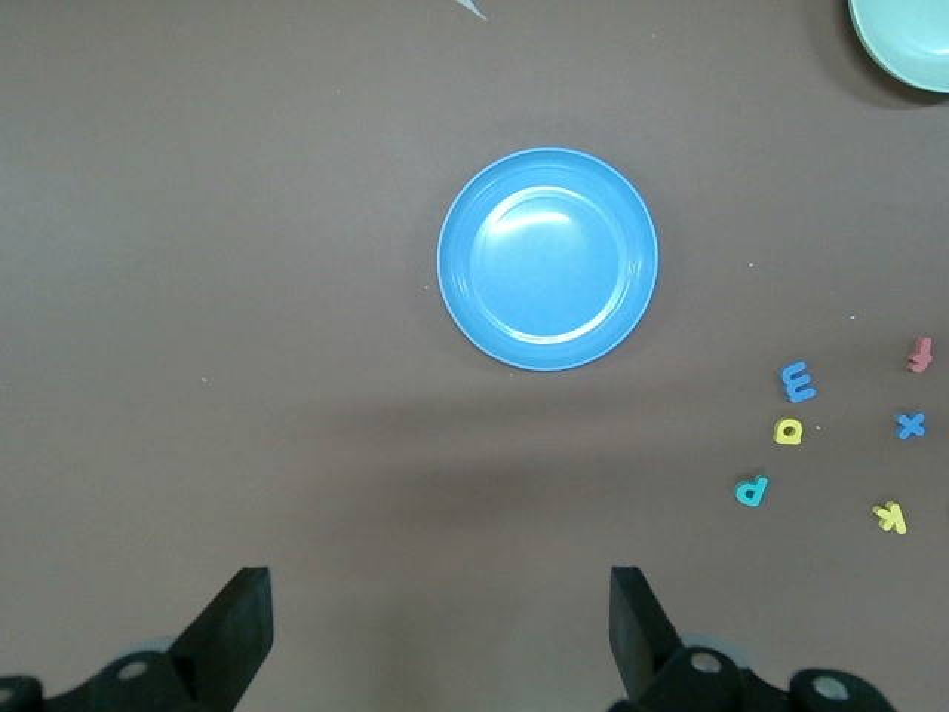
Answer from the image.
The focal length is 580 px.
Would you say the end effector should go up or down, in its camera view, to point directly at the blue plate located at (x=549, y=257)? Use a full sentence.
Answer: In image space, the end effector points at the blue plate after moving up.
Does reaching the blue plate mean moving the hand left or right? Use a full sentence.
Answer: Aligning the TCP with the blue plate requires a shift to the right.
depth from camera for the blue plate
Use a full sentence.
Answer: The camera sees the blue plate at a depth of 53.1 centimeters.
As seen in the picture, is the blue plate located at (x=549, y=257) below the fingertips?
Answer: No.
